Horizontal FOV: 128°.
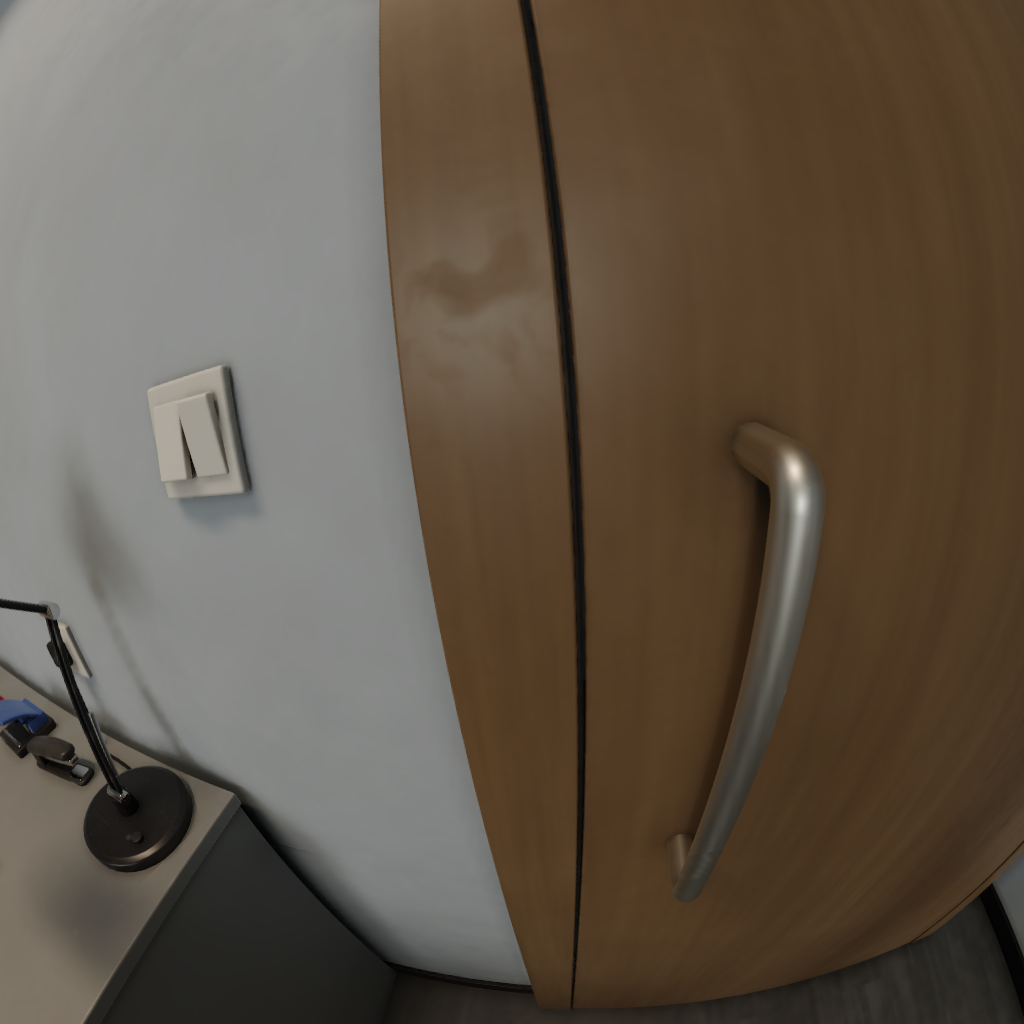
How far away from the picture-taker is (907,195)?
4.80 inches

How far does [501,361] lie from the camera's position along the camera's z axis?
17.9 cm

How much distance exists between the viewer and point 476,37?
0.126m

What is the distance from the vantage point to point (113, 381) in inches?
10.41

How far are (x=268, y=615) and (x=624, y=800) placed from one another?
0.290 m

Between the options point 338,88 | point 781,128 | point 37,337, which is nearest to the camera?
point 781,128

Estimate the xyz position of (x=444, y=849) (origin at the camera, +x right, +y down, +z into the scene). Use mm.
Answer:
(-71, 357, 391)

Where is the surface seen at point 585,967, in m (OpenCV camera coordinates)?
(0.106, 0.656, 0.421)

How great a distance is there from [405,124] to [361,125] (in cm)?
7.8

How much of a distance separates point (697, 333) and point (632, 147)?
8.5cm

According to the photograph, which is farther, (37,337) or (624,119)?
(37,337)

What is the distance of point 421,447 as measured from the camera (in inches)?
7.71

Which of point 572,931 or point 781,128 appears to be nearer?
point 781,128

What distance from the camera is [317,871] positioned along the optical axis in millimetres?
482

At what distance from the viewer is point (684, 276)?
160 millimetres

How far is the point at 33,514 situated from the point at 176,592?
30.2cm

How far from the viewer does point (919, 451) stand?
0.163 m

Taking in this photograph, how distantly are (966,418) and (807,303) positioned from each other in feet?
0.386

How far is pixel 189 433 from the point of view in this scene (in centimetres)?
25.0

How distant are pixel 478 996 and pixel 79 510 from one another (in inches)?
46.78

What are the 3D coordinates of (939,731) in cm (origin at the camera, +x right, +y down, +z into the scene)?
(33.1, 17.0, 21.5)

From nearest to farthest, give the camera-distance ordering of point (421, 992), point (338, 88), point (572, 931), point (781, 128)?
point (781, 128), point (338, 88), point (572, 931), point (421, 992)

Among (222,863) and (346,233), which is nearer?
(346,233)
